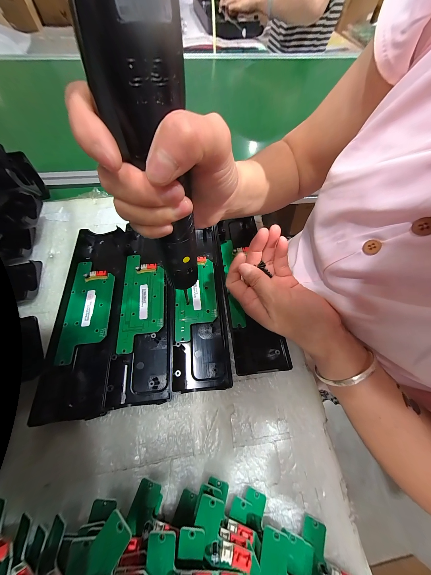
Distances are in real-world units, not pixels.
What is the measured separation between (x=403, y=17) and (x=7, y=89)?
1189 mm

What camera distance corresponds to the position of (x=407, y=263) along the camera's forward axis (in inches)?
5.08

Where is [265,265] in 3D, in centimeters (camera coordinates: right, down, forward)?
(5.5, -2.5, 20.6)

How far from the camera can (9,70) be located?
2.085 feet

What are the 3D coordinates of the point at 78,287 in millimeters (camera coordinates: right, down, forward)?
(-187, 0, 253)

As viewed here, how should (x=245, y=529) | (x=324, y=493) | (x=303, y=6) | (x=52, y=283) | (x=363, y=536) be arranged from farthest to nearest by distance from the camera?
(x=363, y=536) > (x=303, y=6) > (x=52, y=283) > (x=324, y=493) > (x=245, y=529)

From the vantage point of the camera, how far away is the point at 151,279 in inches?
10.10

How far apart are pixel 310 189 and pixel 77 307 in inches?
14.49

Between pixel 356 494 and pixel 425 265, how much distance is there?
3.631 feet

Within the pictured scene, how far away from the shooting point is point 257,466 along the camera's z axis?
0.610 feet

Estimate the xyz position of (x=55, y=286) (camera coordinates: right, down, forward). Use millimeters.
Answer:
(-226, -1, 262)

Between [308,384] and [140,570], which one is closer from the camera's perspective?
[140,570]

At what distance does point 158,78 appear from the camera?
7.9cm

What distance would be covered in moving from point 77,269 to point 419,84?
372 mm

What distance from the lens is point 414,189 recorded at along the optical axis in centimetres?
11.6

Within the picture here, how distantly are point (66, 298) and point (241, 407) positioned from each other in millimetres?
259

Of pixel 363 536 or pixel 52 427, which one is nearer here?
pixel 52 427

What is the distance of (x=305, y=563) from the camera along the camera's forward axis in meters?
0.152

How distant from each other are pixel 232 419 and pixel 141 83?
0.266 m

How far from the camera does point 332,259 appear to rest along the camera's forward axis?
0.177 metres

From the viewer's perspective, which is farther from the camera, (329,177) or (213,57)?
(213,57)

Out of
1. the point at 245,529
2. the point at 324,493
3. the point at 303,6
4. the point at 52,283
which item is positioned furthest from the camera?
the point at 303,6

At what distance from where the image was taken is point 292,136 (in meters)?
0.259
